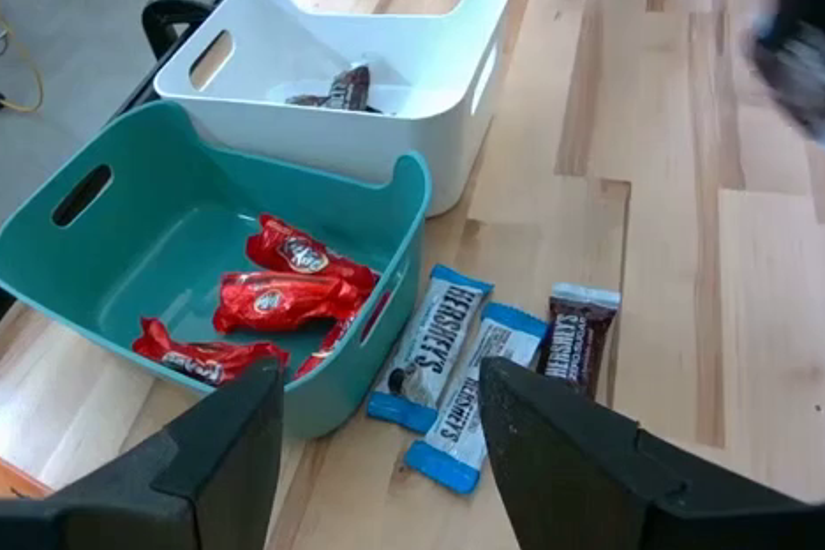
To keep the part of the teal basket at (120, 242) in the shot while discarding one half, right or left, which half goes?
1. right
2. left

1

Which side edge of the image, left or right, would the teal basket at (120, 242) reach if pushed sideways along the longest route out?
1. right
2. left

1

